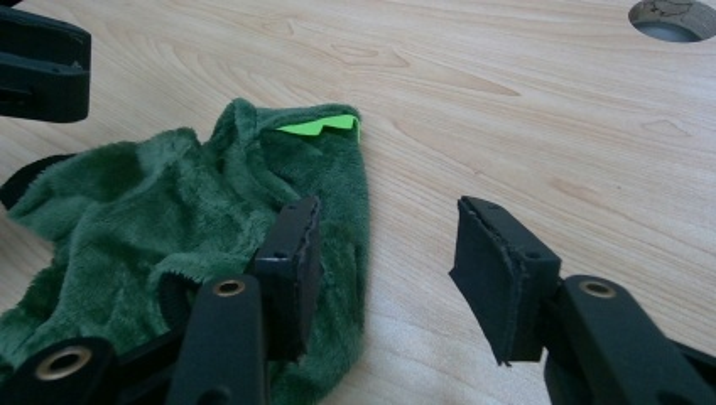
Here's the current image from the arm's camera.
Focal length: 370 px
Can you tell how far the surface at x=85, y=61 is from the camera, in millimetres? A rough figure will do. -> The surface at x=85, y=61 is at a depth of 168 mm.
The surface at x=164, y=184 — depth, in millimetres? A rough figure will do. -> From the viewpoint of this photo, the surface at x=164, y=184 is 182 mm away.
Distance of the surface at x=669, y=46 from the lens, in millimetres? A rough figure will do. -> The surface at x=669, y=46 sits 217 mm from the camera.
Would you say the surface at x=257, y=140 lies more than 400 mm from where the camera is? -> No.
How far back from the lens is the surface at x=171, y=172, in millimetres? A rough figure will do. -> The estimated depth of the surface at x=171, y=172 from the camera is 187 mm.
Of the two, the surface at x=95, y=58 and the surface at x=98, y=152, which is closest to the camera? -> For the surface at x=95, y=58 versus the surface at x=98, y=152, closer to the camera is the surface at x=98, y=152.
Can you measure the surface at x=98, y=152 to the surface at x=95, y=58, in millimetres? A rough figure will do. -> The segment joining the surface at x=98, y=152 and the surface at x=95, y=58 has a length of 181 mm.
